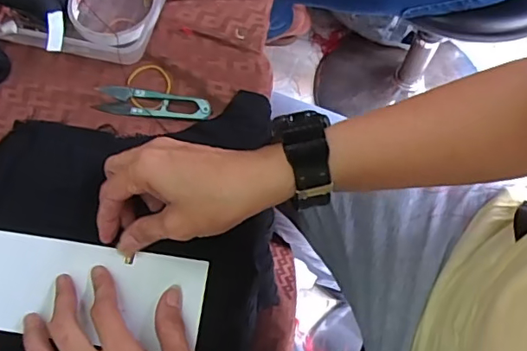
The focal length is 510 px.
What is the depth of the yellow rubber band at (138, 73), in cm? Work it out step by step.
Edge pixels: (132, 100), (172, 82)
Real size ≈ 3.9 cm
Size in the image = √((172 - 132)² + (100 - 82)²) = 44 px
Depth = focal length · real size / size in the image = 510 · 3.9 / 44 = 45.2 cm
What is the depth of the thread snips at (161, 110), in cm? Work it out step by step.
Edge pixels: (97, 106), (210, 116)
Real size ≈ 9.9 cm
Size in the image = √((210 - 97)² + (116 - 106)²) = 113 px
Depth = focal length · real size / size in the image = 510 · 9.9 / 113 = 44.7 cm
